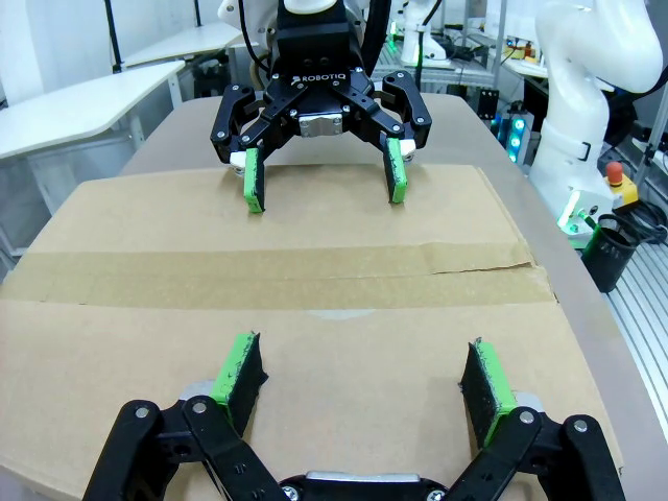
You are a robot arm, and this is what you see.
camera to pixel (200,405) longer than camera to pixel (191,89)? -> nope
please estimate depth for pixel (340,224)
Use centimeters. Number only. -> 22.8
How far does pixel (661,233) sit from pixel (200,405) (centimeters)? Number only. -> 85.9
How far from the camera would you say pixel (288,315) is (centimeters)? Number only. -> 17.6
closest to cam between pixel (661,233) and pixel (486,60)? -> pixel (661,233)
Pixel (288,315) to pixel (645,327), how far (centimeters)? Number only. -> 57.5
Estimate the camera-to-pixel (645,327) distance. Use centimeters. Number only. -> 43.8
